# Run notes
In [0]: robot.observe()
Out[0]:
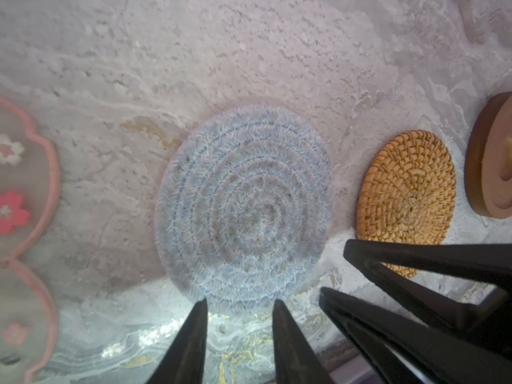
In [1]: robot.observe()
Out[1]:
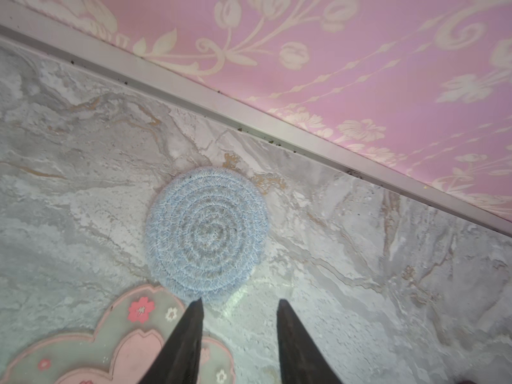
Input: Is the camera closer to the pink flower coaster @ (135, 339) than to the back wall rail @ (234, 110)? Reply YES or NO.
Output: YES
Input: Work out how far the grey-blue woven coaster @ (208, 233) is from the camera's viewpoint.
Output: 179 millimeters
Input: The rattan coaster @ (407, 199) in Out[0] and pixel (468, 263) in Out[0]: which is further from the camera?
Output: the rattan coaster @ (407, 199) in Out[0]
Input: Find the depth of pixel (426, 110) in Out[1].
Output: 196 millimeters
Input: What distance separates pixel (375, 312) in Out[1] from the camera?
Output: 257 millimeters
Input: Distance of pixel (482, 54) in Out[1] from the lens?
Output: 141 millimeters
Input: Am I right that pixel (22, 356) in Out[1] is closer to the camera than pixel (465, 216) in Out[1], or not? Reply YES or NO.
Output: YES
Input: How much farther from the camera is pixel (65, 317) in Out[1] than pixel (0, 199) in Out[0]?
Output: 65 millimeters
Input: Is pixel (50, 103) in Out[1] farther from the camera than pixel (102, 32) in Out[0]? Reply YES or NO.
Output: YES
